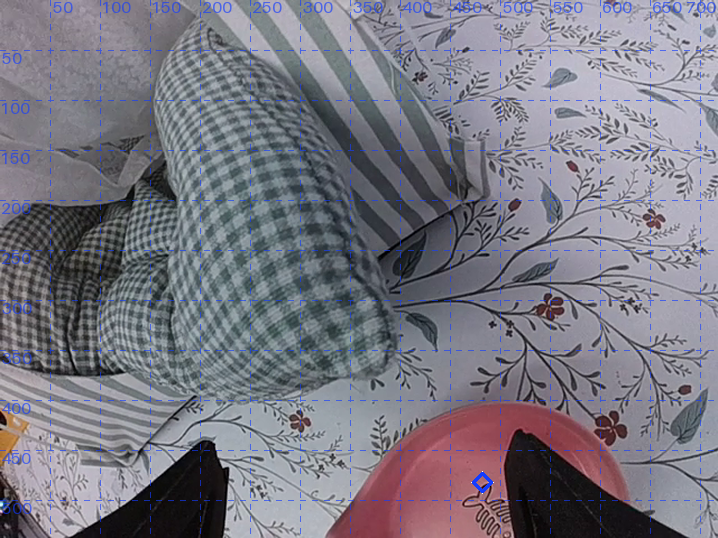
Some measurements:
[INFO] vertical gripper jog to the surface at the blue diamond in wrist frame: Down by 3.2 inches
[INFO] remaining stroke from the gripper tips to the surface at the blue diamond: 1.6 inches
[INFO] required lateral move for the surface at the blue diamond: Right
